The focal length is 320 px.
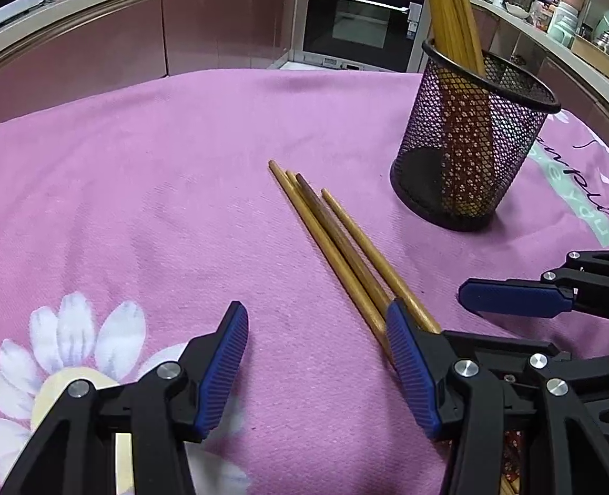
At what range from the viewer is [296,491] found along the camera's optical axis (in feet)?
0.31

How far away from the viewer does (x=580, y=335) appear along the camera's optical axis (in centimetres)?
13.7

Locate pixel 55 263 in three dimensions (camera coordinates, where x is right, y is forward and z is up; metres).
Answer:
(-0.137, 0.139, -0.011)

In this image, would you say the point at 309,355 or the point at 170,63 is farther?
the point at 170,63

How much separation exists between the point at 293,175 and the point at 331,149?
0.04 meters

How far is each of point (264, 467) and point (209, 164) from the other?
0.565ft

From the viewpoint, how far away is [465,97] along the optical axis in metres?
0.13

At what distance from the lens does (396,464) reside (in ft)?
0.33

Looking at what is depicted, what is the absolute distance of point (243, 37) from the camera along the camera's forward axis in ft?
4.30

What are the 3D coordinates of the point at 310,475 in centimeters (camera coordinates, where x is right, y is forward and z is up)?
(0.1, 9.8, -8.5)

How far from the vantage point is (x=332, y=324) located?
0.14 m

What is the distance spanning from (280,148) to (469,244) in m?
0.14

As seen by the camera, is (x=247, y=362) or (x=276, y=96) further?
(x=276, y=96)

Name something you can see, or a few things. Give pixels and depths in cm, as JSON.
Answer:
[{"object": "loose chopsticks", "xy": [335, 246], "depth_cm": 16.4}]

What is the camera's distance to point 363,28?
68.52 inches

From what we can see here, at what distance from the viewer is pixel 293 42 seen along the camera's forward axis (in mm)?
1936

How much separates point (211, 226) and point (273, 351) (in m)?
0.07
